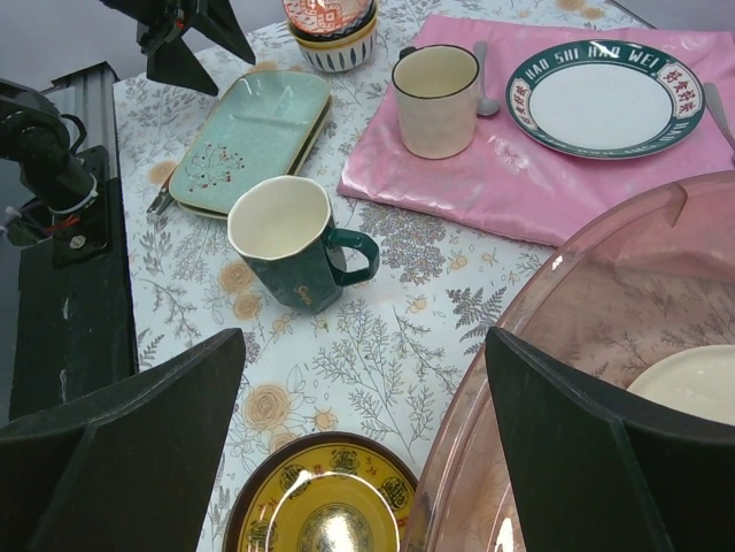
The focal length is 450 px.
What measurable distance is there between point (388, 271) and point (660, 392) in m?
0.24

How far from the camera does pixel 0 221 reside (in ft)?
1.90

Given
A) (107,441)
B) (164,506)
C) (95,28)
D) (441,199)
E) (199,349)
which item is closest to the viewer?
(107,441)

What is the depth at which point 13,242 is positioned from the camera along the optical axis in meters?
0.55

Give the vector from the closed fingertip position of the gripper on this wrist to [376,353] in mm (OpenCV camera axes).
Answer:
(9, 44, 248)

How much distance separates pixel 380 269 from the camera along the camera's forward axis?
1.452 feet

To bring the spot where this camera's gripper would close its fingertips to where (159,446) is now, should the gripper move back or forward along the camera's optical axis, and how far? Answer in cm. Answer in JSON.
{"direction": "back", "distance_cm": 6.0}

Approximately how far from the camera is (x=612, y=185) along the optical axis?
17.52 inches

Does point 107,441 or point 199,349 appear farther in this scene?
point 199,349

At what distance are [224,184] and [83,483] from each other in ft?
1.58

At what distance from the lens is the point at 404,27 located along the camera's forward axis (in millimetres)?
662

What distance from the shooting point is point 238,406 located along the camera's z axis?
392mm

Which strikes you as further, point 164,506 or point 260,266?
point 260,266

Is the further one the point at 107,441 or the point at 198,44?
the point at 198,44

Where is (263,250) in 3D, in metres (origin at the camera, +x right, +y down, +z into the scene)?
(-0.080, -0.024, 0.345)

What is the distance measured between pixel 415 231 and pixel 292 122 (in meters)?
0.22

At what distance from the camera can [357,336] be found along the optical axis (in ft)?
1.34

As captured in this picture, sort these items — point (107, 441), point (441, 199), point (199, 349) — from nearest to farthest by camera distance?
point (107, 441) → point (199, 349) → point (441, 199)

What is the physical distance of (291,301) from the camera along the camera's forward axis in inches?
15.40

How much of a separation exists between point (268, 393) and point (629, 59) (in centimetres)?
54.6

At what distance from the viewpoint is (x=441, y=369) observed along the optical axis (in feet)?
1.25

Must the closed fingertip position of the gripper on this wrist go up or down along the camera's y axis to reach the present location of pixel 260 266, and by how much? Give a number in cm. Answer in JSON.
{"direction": "up", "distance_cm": 3.0}

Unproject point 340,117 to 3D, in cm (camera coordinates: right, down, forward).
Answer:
(-3.5, -20.7, 57.4)

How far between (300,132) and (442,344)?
305 millimetres

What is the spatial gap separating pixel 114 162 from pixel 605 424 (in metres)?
0.68

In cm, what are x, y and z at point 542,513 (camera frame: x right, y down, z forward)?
(3.9, 5.2, 10.0)

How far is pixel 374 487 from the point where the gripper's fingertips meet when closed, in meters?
0.22
